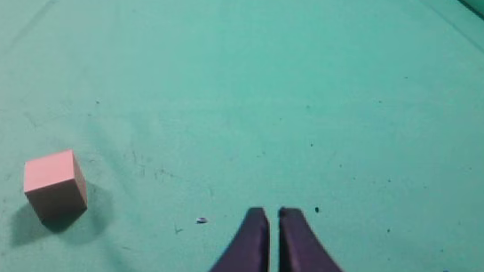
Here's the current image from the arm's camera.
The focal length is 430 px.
How far to the left or right of where the gripper is pointing is the cube block? Give it in cm. Answer: For the cube block: 13.8 cm left.
how far ahead along the gripper direction is the cube block
Give it in cm. Answer: It's 14.6 cm.
